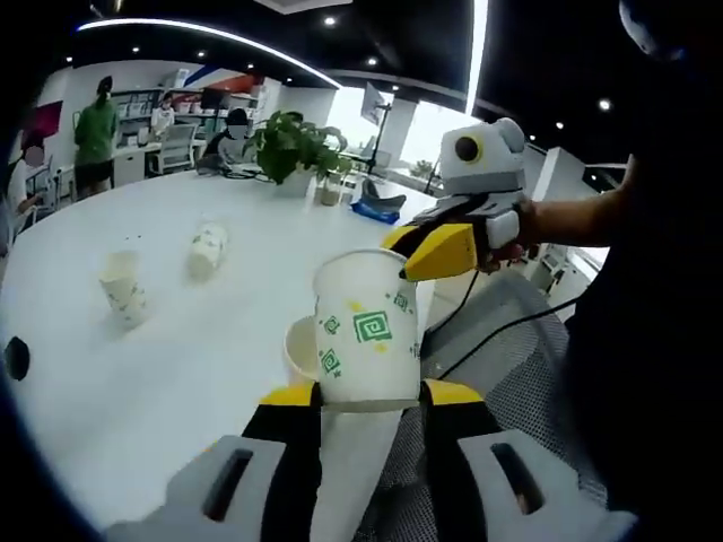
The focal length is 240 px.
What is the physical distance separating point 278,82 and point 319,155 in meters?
6.692

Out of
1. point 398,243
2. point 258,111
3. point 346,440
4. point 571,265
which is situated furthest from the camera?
point 258,111

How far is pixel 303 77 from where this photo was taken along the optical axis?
4.670 metres

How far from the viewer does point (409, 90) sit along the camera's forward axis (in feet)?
14.402

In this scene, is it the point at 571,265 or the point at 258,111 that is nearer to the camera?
the point at 571,265

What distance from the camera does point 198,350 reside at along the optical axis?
8.62 inches

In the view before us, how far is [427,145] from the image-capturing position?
4.888 metres

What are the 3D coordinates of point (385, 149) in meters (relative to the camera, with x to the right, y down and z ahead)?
(0.459, -2.916, 5.206)

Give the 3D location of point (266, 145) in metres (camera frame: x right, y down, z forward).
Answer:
(-0.339, -0.425, 0.674)

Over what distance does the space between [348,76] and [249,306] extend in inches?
242.99

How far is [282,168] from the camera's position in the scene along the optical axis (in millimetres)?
729

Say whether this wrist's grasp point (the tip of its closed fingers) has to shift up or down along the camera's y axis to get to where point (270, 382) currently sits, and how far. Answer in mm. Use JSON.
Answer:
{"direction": "down", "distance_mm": 70}

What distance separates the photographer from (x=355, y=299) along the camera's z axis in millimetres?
121

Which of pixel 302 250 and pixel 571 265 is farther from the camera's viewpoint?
pixel 571 265

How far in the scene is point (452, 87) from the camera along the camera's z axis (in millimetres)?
3596

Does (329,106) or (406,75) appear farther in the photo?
(329,106)

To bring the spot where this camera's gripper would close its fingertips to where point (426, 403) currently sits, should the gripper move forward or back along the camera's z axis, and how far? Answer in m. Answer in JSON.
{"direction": "back", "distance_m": 0.039}

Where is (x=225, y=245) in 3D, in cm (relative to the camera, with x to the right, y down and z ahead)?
(-24.7, -4.5, 36.4)

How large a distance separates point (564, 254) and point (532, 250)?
18.02 inches

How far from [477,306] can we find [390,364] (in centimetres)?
27.1

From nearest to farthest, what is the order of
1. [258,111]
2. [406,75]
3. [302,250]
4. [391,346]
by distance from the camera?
1. [391,346]
2. [302,250]
3. [406,75]
4. [258,111]

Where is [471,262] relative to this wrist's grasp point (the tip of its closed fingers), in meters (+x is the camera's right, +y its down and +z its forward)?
(0.067, -0.056, 0.012)

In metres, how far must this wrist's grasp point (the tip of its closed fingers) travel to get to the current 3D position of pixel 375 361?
0.024

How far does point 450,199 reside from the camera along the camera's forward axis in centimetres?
21.2

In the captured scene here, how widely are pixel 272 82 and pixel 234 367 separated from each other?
7.246 meters

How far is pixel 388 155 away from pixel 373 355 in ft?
16.662

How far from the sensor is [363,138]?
495.4cm
